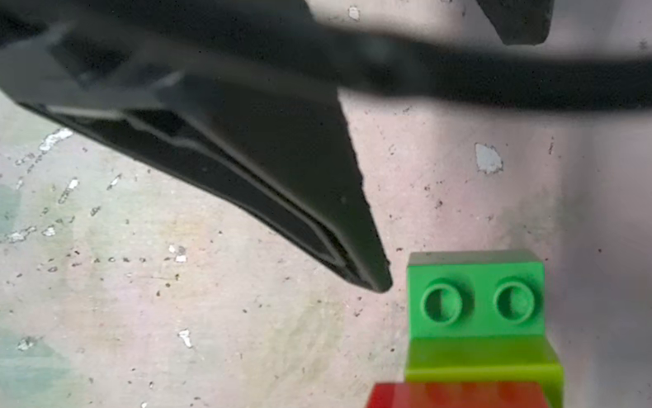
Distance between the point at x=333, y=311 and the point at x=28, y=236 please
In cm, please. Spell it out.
Twelve centimetres
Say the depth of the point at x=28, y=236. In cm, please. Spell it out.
Twenty-five centimetres
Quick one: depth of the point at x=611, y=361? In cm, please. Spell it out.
Twenty-one centimetres
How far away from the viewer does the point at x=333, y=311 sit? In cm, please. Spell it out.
Twenty-three centimetres
